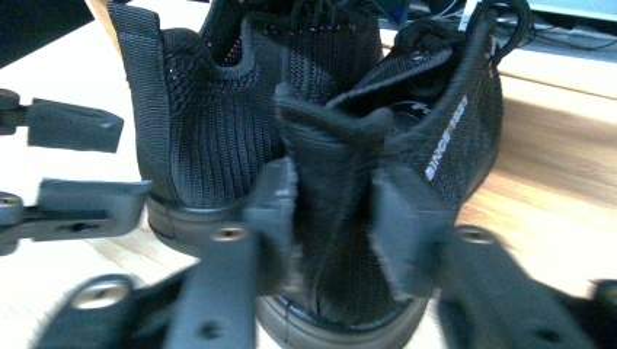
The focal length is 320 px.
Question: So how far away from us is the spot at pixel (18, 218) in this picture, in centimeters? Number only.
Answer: 10.2

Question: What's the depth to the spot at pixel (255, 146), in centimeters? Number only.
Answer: 15.9

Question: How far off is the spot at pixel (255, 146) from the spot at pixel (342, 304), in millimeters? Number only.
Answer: 87

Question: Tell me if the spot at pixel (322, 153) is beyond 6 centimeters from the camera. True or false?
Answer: True

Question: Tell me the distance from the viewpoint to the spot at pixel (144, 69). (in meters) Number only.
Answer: 0.124

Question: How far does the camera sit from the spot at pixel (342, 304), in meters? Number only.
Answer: 0.109

